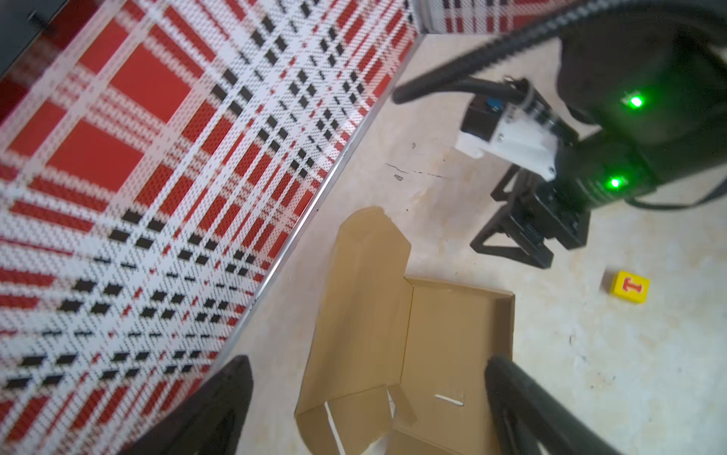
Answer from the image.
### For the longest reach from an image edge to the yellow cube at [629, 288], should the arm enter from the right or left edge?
Left.

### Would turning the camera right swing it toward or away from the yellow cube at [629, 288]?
Toward.

